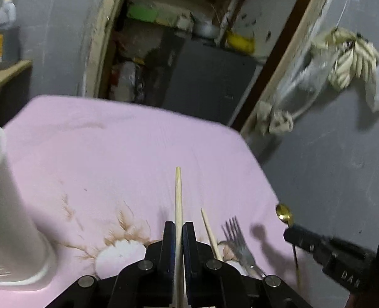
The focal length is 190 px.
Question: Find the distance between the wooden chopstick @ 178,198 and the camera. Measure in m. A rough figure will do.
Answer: Approx. 0.14 m

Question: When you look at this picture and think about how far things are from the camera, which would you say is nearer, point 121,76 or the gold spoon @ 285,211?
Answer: The gold spoon @ 285,211

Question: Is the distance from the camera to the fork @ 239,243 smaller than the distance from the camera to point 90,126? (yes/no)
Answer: Yes

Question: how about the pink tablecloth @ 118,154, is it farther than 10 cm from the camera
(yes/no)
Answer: Yes

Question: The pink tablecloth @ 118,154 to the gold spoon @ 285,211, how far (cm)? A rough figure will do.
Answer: Approx. 22 cm

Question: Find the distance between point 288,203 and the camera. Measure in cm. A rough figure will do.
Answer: Approx. 74 cm

